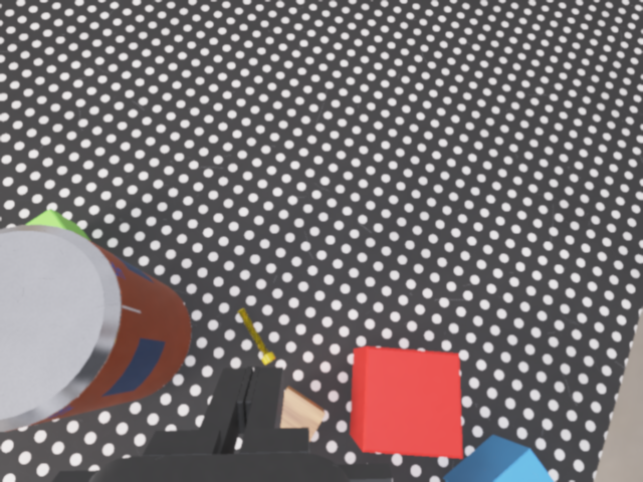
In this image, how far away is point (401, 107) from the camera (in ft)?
0.998

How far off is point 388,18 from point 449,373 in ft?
0.954

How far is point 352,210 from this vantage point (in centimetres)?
27.5

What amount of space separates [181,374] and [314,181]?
6.13 inches

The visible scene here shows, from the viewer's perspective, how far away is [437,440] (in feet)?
0.619

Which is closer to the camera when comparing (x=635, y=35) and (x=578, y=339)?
(x=578, y=339)

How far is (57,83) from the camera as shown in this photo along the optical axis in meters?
0.291

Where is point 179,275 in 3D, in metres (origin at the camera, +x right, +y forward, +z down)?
(-0.094, 0.254, 0.023)

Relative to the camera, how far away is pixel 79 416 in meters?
0.226

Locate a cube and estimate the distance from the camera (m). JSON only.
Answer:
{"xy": [406, 402], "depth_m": 0.193}

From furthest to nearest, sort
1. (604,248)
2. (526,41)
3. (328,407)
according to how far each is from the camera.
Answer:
(526,41) → (604,248) → (328,407)

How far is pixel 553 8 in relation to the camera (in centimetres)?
34.6

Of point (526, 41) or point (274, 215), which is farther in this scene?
point (526, 41)

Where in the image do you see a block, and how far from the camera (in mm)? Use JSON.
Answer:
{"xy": [300, 412], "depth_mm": 211}

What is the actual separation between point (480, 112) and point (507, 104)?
0.025m

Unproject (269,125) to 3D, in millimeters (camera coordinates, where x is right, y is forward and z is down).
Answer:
(-39, 292, -88)

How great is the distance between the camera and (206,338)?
9.57 inches

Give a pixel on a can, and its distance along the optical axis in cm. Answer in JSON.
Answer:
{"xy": [79, 327], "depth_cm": 13.6}

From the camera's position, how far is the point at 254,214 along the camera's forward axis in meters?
0.270

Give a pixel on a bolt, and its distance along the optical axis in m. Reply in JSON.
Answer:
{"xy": [256, 337], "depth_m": 0.240}

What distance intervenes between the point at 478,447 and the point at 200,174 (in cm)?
25.5
